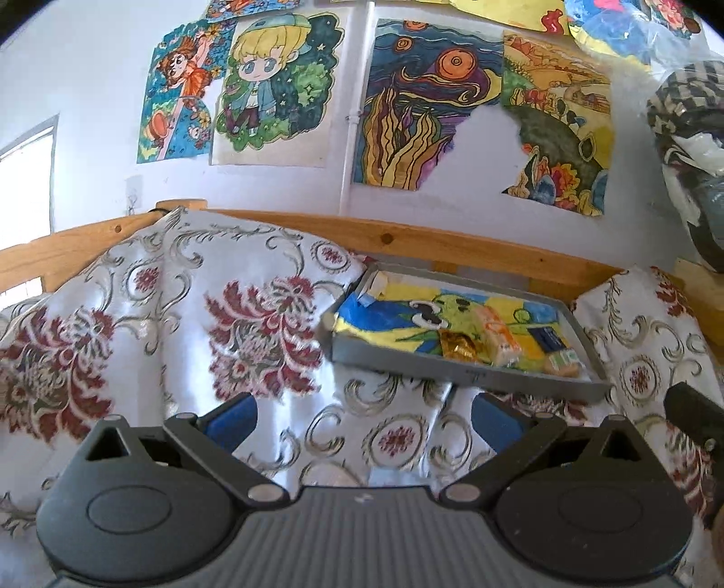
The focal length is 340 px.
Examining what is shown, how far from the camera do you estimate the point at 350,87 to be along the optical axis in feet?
1.796

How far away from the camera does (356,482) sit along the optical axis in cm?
28.5

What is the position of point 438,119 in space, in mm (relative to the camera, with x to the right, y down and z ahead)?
(140, -372, 554)

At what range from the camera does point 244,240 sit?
1.468 feet

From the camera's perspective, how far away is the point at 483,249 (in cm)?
56.4

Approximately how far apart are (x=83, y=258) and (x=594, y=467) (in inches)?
23.75

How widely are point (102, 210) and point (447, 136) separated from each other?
0.905 m

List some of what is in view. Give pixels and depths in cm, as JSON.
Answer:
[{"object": "gold packet", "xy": [458, 345], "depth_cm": 41.9}, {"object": "grey tray", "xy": [466, 372], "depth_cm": 36.3}, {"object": "floral cloth", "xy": [254, 326], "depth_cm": 38.8}, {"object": "orange bar", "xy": [498, 337], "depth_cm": 41.3}, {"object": "wooden rail", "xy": [453, 247], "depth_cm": 57.1}, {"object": "dark blue pack", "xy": [549, 338], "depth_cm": 47.1}]

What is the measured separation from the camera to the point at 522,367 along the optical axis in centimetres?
37.5

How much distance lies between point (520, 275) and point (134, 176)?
92.4 centimetres

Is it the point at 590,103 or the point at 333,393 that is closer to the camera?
the point at 333,393

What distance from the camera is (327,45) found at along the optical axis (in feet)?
1.700

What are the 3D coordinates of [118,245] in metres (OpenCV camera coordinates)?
(-0.354, -0.098, 0.380)

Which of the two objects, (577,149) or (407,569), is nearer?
(407,569)

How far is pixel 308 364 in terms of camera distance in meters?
0.381

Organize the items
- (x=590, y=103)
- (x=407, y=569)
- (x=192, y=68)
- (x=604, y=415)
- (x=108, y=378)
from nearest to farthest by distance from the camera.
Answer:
(x=407, y=569), (x=108, y=378), (x=604, y=415), (x=590, y=103), (x=192, y=68)

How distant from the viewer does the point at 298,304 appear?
420 millimetres

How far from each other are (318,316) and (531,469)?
1.216 ft
